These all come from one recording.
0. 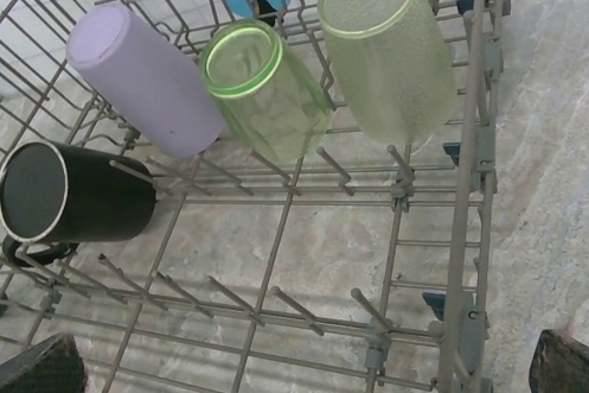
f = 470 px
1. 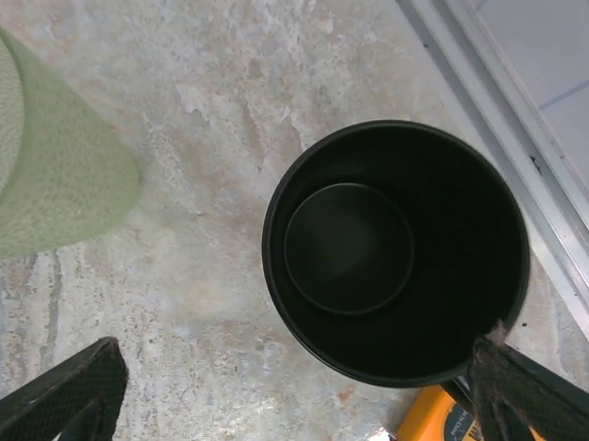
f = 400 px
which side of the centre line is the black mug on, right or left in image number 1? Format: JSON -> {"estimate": "right"}
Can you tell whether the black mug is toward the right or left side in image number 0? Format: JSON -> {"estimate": "left"}
